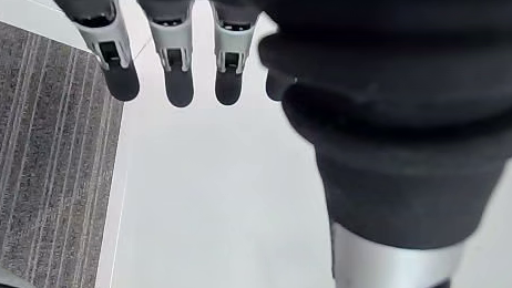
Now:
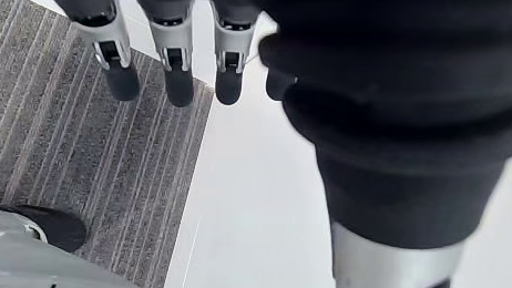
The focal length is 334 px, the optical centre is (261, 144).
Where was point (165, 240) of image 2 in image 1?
[91, 236]
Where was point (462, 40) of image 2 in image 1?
on the gripper
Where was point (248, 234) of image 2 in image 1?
[167, 211]
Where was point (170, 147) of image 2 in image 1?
[84, 136]
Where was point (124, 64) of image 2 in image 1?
on the gripper
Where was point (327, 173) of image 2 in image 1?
on the gripper
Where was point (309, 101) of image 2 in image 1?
on the gripper
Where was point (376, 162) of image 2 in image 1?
on the gripper
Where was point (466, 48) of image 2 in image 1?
on the gripper
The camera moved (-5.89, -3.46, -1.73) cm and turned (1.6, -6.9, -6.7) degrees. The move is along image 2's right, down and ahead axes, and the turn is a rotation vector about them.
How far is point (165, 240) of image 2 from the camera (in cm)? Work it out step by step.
Same point in image 1: (91, 236)
Lens distortion: small
With the camera's turn undone = (91, 236) rotated by (-1.6, 6.9, 6.7) degrees = (128, 224)
Parallax in x = 128 − 165 = -37 px
Pixels from centre = 128 − 261 = -133 px
Depth = (focal length × move right − pixels from centre × move ahead) ÷ parallax = (334 × (-5.89) − (-133) × (-1.73)) ÷ (-37) = (-1967.26 − 230.09) ÷ (-37) = -2197.35 ÷ (-37) = 59.4 cm
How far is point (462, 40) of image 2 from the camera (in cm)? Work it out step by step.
Same point in image 1: it moves with the camera, so can't triangulate
Estimated depth ≈ 4.5 cm
